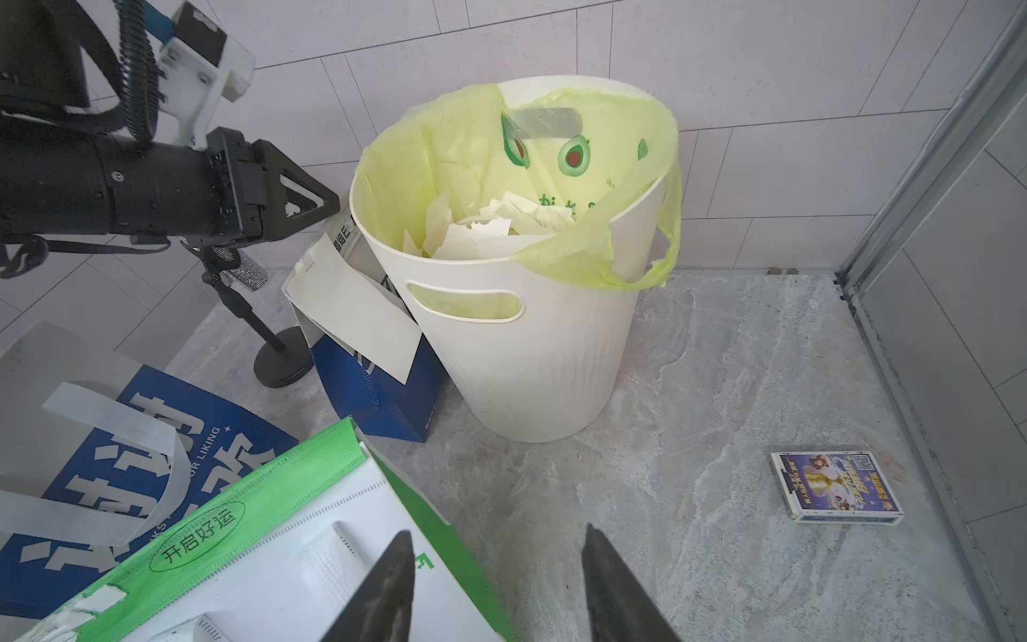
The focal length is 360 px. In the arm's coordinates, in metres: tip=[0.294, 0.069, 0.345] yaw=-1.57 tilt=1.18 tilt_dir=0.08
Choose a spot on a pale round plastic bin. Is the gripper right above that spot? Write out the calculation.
Pale round plastic bin: pixel (533, 366)
Where the gripper would land: (564, 637)
Gap right in the image ≈ -0.001 m
Gap up in the image ≈ 0.168 m
Image right, in the arm's axes = (cos(yaw), sin(yaw)) = (cos(-1.57), sin(-1.57)) = (0.001, -1.000)
Image up, in the arm's axes = (-sin(yaw), cos(yaw)) = (1.000, 0.001)
Move = gap right × image right + gap up × image up = -0.001 × (0.001, -1.000) + 0.168 × (1.000, 0.001) = (0.168, 0.001) m
New position = tip + move = (0.294, 0.069) + (0.168, 0.001) = (0.462, 0.070) m
Length of the move = √(0.168² + 0.001²) = 0.168 m
Lined up (within 0.02 m)? 0.168 ≥ 0.02, so no
